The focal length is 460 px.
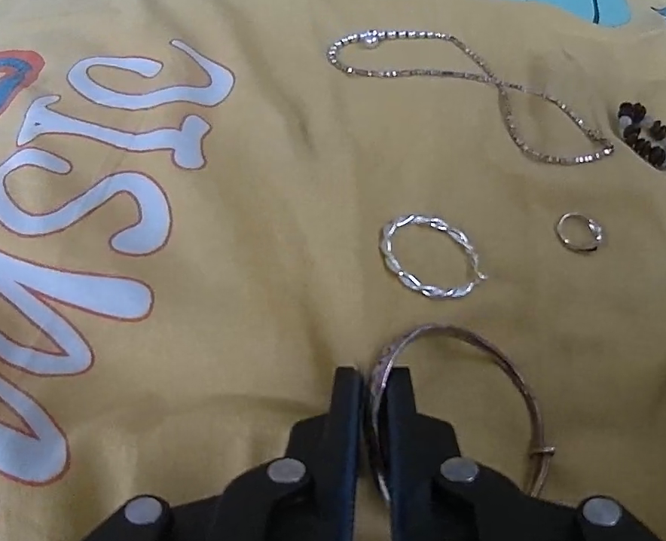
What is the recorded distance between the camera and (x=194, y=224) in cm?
17.5

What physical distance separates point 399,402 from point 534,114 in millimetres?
178

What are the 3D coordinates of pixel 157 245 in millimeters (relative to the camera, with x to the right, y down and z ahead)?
(-68, -9, 169)

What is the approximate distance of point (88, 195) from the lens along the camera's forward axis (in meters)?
0.18

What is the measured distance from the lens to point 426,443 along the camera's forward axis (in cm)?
9.1

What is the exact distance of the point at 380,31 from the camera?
0.25m

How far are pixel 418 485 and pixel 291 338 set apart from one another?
0.08m

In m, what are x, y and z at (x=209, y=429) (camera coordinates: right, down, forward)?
(-0.038, 0.048, 0.133)

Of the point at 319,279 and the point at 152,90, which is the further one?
the point at 152,90

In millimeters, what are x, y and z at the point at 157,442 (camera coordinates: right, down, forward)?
(-55, 53, 128)

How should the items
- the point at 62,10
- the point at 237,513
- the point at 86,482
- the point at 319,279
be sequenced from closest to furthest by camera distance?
the point at 237,513 < the point at 86,482 < the point at 319,279 < the point at 62,10

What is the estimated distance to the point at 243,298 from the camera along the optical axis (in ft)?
0.52

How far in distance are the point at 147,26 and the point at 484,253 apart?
0.25 metres

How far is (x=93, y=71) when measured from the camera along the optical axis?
22.9cm

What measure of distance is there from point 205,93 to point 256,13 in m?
0.09

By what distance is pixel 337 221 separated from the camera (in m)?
0.18

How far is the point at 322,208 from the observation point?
18.1 centimetres

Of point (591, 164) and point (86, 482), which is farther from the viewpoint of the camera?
point (591, 164)

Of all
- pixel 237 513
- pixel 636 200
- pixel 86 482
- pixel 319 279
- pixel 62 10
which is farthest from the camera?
pixel 62 10

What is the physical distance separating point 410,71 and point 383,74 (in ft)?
0.05

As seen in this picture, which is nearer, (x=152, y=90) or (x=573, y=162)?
(x=573, y=162)

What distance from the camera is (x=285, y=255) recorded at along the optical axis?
168 millimetres

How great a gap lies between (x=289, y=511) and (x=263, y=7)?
0.955 feet
